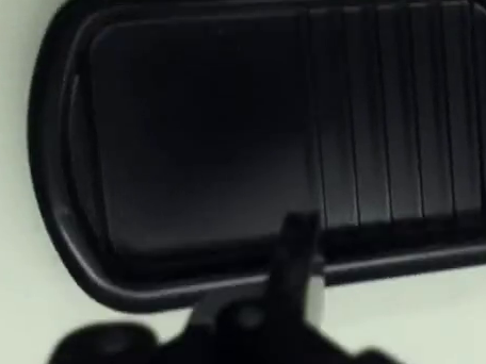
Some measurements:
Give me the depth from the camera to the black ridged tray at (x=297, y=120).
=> 40.3 centimeters.
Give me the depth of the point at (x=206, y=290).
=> 39.8 centimeters.
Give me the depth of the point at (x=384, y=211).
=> 41.2 centimeters.
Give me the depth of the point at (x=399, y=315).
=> 42.7 centimeters.
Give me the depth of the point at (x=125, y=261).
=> 40.2 centimeters.
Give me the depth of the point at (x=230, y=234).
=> 40.8 centimeters.
